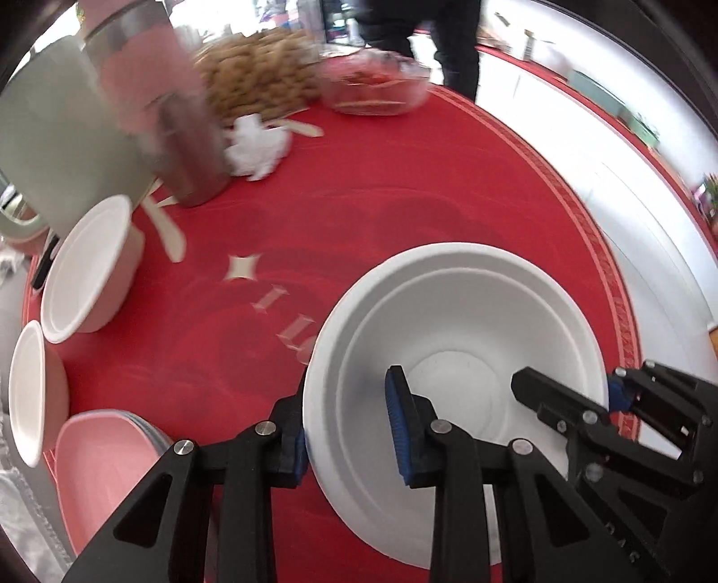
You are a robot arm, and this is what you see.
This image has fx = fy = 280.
> Which is farther out, pixel (391,329) or pixel (304,293)?
pixel (304,293)
> Please tell me the depth of pixel (283,138) as seen from the camera.
0.201m
> How far is the red tablecloth at (404,202) from where the picture was taken?
0.175m
> What's the distance from my viewpoint to the pink bottle at (171,117)?
0.125m
> If I drew a straight line from the white bowl at (458,332) to pixel (388,153), how long would it be?
0.158m
> What's the distance from my viewpoint to the white bowl at (458,332)?
0.123m
> Identify the one closer to the camera: pixel (397,149) or pixel (393,319).
pixel (393,319)
